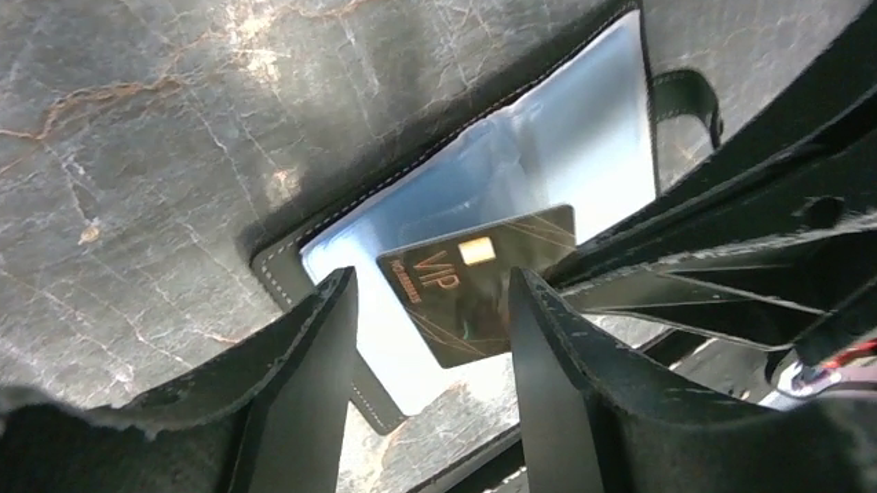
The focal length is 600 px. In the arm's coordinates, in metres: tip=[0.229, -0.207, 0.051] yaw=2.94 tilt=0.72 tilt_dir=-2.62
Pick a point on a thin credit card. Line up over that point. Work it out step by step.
Thin credit card: pixel (445, 271)
Spot straight below the gripper: (389, 244)
Gap right in the picture ≈ 0.013 m
Gap up in the picture ≈ -0.009 m
Picture right, in the arm's axes = (cos(yaw), sin(yaw)) = (cos(2.94), sin(2.94)) = (-0.980, 0.200)
Picture up, in the arm's axes = (-sin(yaw), cos(yaw)) = (-0.200, -0.980)
Move = gap right × picture right + gap up × picture up = 0.013 × (-0.980, 0.200) + (-0.009) × (-0.200, -0.980) = (-0.011, 0.011) m
Goal = tip + move = (0.229, -0.207) + (-0.011, 0.011) = (0.218, -0.196) m
Length of the move = √((-0.011)² + 0.011²) = 0.016 m
Lined up to begin with (within 0.02 m)? 0.016 < 0.02, so yes
